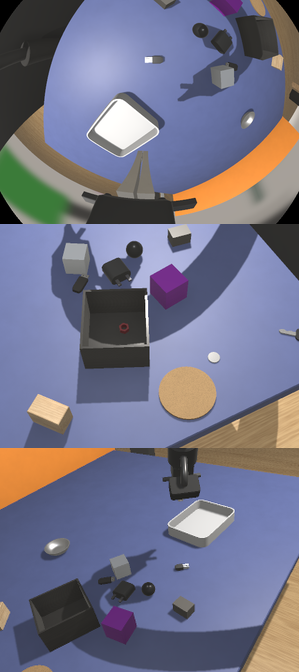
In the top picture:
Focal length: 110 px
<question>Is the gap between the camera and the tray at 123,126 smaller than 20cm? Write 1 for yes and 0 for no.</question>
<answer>0</answer>
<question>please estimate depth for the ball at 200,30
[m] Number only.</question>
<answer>0.137</answer>
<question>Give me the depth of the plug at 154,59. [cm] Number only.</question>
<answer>18.9</answer>
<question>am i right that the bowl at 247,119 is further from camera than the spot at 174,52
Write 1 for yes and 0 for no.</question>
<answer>1</answer>
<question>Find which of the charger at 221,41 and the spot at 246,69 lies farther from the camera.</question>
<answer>spot at 246,69</answer>
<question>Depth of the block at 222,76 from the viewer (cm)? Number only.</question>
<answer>17.4</answer>
